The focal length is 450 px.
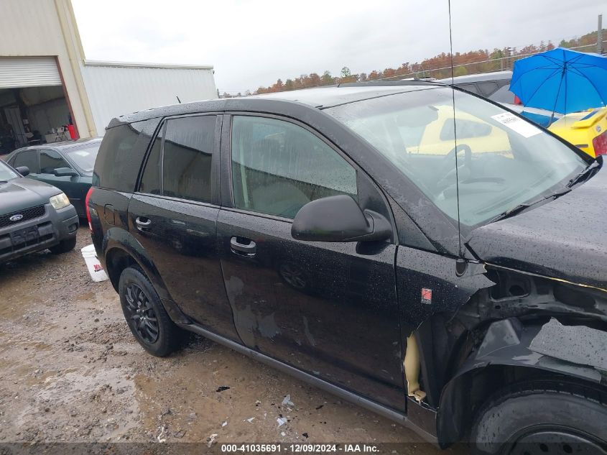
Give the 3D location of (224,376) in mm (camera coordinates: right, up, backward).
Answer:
(-557, -1047, -3143)

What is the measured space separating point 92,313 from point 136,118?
2284mm

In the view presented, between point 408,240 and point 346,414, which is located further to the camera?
point 346,414

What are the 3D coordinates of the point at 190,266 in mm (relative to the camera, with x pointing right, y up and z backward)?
(-690, -237, -2730)

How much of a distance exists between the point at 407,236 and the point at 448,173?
43 cm

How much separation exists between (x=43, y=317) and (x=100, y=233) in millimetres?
1737

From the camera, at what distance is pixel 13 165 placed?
9039 millimetres

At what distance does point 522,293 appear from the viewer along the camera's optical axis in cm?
155

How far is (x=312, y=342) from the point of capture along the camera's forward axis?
7.20 feet

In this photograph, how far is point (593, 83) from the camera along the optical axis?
5.89 meters

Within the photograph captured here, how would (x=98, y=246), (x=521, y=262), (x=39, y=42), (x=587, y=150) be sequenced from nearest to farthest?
(x=521, y=262), (x=98, y=246), (x=587, y=150), (x=39, y=42)

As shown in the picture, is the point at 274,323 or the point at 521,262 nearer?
the point at 521,262

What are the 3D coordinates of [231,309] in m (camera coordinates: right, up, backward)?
(-0.42, -0.47, -2.58)

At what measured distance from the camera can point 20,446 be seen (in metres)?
2.72

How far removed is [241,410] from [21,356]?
2326mm

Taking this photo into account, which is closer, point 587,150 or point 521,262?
point 521,262

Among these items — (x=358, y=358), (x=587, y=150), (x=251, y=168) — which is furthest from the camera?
(x=587, y=150)

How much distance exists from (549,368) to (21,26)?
1896 centimetres

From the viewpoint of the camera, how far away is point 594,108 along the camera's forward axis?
616 cm

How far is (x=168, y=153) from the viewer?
2.92m

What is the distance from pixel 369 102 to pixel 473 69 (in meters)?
4.93

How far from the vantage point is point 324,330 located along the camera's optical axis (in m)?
2.11

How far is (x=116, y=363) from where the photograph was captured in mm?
3520
